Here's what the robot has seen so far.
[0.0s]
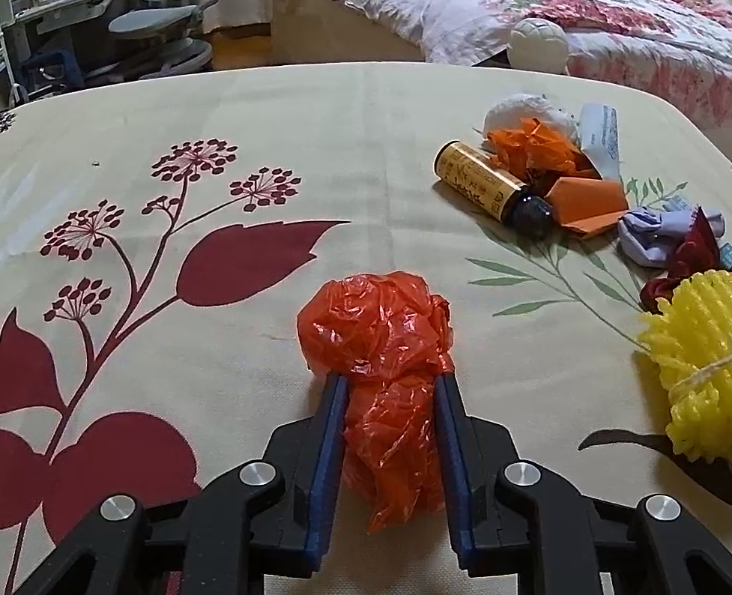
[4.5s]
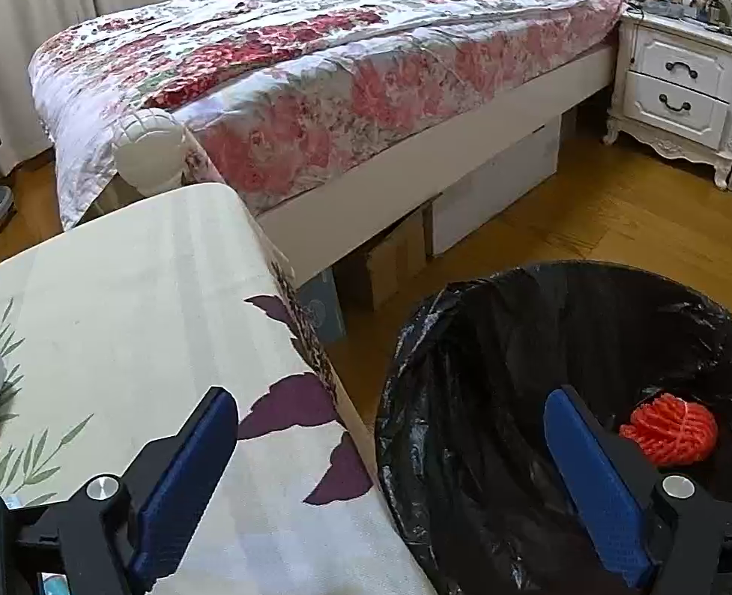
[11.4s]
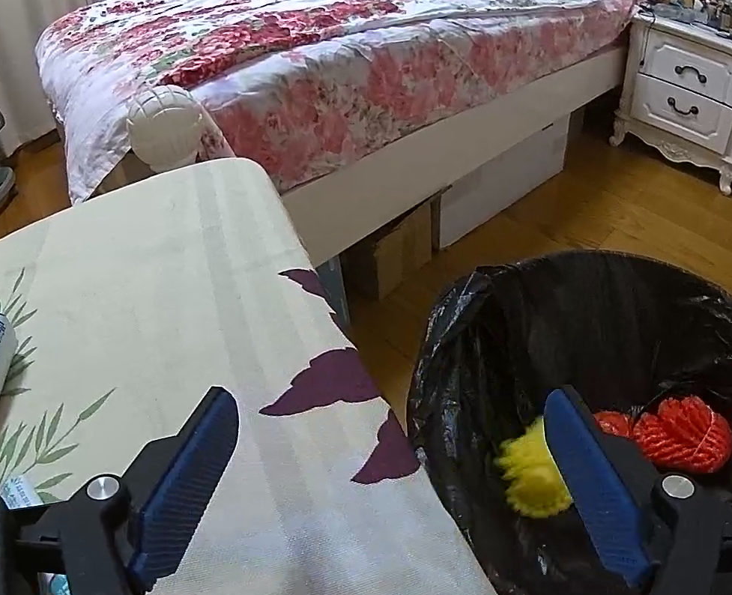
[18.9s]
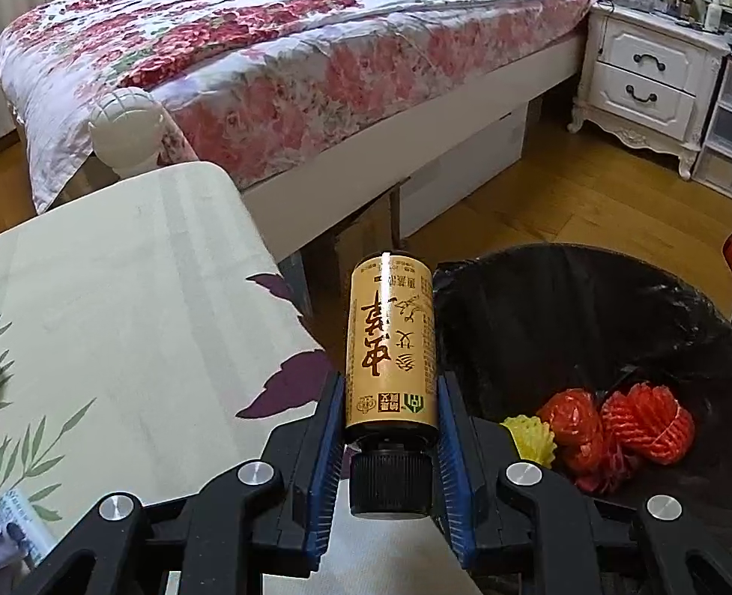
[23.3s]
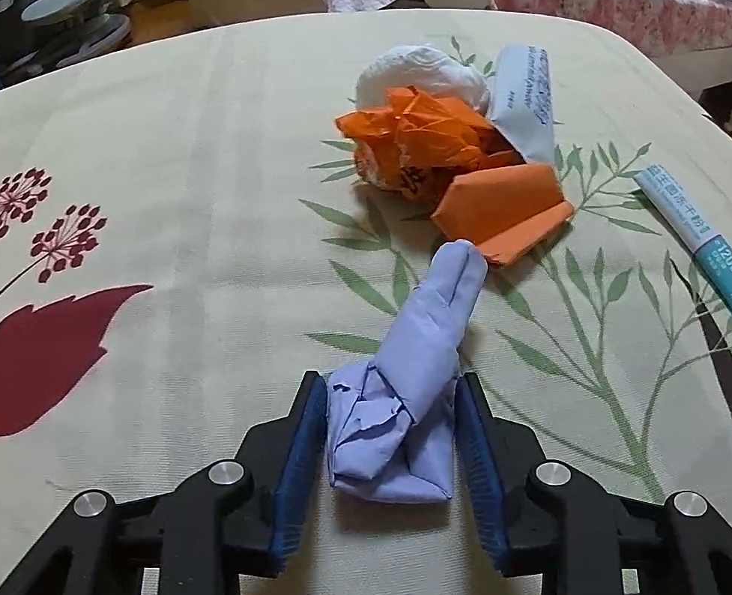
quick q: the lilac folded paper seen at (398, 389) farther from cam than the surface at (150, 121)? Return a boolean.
False
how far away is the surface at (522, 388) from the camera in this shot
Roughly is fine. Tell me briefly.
5 in or so.
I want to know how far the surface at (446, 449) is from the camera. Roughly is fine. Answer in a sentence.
That's 4 in.
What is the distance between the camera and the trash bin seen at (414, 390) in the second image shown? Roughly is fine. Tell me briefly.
10 in or so.
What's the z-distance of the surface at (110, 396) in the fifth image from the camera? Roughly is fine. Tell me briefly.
5 in, roughly.
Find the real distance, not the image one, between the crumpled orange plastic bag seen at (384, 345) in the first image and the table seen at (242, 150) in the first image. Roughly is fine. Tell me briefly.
~8 in
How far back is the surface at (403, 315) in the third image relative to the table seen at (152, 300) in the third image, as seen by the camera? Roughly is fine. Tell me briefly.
About 34 in.
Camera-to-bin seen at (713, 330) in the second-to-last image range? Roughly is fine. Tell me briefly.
Close to 11 in.
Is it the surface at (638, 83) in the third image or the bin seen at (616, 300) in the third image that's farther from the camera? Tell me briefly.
The surface at (638, 83) in the third image, I'd say.
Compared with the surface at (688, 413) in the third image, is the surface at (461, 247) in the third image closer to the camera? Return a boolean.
False
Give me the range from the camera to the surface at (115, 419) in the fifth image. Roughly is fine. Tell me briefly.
Depth: 5 in.
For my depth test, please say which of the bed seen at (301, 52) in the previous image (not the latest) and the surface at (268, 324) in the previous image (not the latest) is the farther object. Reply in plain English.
The bed seen at (301, 52) in the previous image (not the latest), I'd say.
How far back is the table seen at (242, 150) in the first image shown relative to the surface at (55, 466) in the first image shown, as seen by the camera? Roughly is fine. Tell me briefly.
6 in more distance.
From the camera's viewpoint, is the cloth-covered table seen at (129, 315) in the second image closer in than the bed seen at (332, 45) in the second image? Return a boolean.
True
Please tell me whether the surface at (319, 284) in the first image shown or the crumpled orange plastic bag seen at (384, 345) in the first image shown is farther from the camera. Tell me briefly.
Probably the surface at (319, 284) in the first image shown.
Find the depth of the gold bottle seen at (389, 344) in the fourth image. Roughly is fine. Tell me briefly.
About 4 in from the camera.
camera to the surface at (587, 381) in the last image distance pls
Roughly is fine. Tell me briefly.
Maybe 5 in.
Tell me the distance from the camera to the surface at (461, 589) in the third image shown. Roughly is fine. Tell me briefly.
Roughly 5 in from the viewpoint.
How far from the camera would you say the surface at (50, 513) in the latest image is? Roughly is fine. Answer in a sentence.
It's roughly 4 in from the lens.
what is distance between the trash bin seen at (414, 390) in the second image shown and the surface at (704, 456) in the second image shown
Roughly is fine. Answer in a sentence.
I'd say 9 in.
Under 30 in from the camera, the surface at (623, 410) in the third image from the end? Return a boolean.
True
